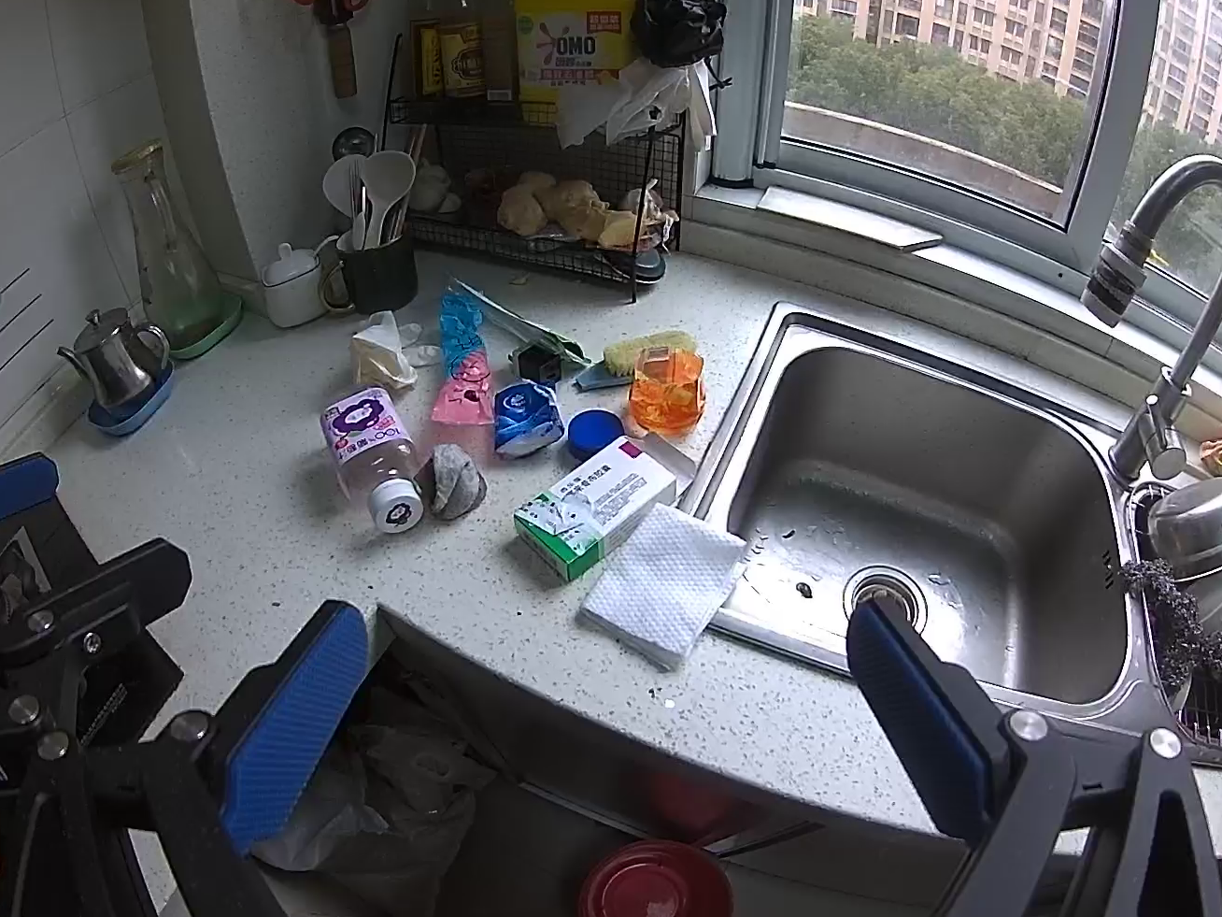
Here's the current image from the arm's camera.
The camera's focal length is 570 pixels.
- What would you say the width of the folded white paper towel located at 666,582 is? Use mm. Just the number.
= 79
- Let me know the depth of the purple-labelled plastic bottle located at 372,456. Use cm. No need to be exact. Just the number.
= 39
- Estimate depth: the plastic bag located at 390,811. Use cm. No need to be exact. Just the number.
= 71
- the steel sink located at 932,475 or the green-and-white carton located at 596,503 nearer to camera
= green-and-white carton
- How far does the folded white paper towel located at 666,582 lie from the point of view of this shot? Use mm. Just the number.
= 361
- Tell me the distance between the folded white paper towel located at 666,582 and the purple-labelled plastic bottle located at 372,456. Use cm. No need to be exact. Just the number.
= 23
